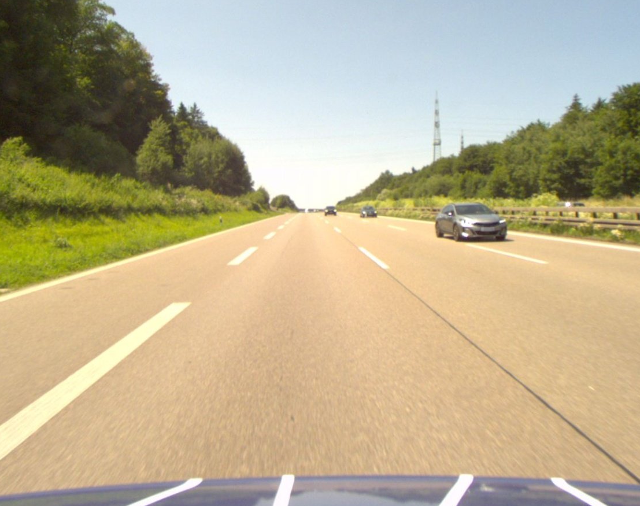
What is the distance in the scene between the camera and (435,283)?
35.9 ft

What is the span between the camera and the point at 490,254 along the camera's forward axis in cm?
1612

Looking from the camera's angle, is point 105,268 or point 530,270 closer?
point 530,270

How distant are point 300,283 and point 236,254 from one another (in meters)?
7.42

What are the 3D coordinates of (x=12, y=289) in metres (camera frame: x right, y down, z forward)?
(-6.89, 0.79, 11.38)

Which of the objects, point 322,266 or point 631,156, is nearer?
point 322,266

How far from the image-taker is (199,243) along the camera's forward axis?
81.6ft

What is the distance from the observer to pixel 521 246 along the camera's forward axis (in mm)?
18570

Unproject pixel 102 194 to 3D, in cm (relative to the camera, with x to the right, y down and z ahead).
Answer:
(-1276, -349, 2964)

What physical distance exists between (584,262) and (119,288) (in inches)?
439

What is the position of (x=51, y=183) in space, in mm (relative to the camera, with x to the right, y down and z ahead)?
(-13813, -3577, 25837)

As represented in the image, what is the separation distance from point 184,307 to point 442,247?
12209mm

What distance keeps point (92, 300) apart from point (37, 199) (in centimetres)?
1488

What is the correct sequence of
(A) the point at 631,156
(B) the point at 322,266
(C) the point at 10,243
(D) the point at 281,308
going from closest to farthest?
(D) the point at 281,308, (B) the point at 322,266, (C) the point at 10,243, (A) the point at 631,156

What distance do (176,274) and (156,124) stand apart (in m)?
68.3

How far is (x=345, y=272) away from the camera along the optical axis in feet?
42.0

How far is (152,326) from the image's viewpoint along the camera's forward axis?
7.52 m

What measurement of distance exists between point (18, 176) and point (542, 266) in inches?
877

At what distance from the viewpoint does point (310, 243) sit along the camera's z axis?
22677mm

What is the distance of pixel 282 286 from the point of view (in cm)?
1086

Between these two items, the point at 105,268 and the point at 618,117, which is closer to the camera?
the point at 105,268

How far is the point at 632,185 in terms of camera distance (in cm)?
6655

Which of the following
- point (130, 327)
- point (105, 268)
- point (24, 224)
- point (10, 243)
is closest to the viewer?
point (130, 327)
